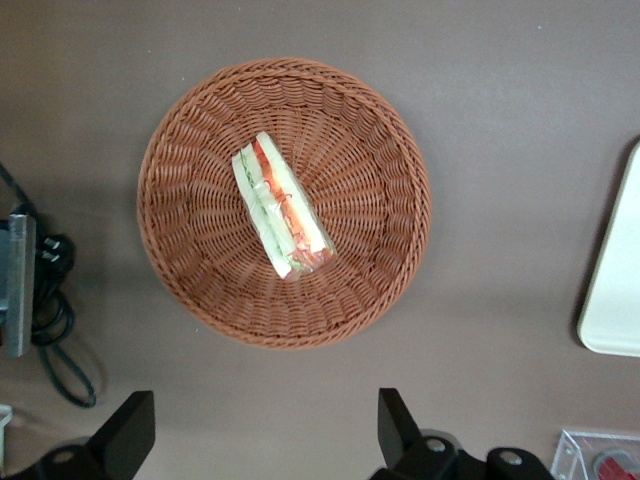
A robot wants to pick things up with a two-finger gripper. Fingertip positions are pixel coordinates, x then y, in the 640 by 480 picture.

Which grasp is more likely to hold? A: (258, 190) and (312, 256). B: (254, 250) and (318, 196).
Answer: B

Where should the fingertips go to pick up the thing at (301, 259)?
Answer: [[255, 240], [312, 198]]

